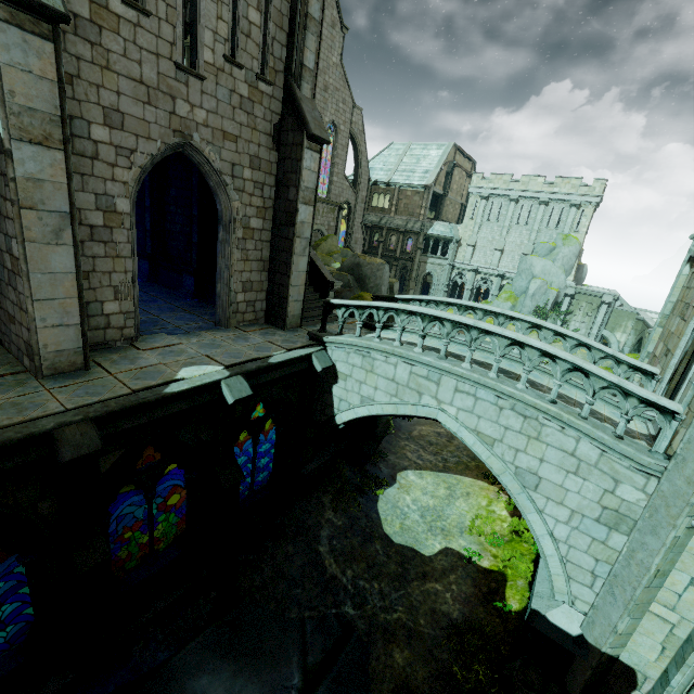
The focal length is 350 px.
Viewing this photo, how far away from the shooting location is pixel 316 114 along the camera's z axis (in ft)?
34.3

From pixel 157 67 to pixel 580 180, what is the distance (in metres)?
42.7

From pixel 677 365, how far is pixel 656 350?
126 inches

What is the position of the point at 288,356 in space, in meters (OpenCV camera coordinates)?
(-1.65, 0.26, 9.88)

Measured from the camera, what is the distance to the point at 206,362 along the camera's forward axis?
8.59 meters

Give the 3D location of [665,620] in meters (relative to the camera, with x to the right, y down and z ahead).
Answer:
(6.47, 5.56, 7.05)

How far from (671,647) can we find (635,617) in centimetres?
79

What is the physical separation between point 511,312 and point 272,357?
7401 mm

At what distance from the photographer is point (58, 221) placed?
6.22m

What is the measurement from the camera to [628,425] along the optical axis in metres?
8.90

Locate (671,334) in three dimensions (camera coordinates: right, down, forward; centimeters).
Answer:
(981, -38, 1048)

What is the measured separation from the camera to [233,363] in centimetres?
869

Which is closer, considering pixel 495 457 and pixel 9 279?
pixel 9 279

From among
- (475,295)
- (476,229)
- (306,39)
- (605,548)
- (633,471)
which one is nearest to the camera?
(633,471)

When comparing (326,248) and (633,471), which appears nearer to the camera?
(633,471)

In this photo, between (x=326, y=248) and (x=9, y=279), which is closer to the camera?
(x=9, y=279)

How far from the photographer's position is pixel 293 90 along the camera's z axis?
9.97 m

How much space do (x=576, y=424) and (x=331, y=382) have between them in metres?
6.73

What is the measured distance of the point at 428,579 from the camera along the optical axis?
35.6 ft

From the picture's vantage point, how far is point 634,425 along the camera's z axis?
8.98 meters

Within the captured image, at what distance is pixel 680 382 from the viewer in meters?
8.72

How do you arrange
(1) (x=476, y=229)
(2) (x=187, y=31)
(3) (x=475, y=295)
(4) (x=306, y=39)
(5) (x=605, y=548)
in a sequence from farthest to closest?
(3) (x=475, y=295)
(1) (x=476, y=229)
(2) (x=187, y=31)
(4) (x=306, y=39)
(5) (x=605, y=548)

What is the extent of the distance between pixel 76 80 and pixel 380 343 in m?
8.59
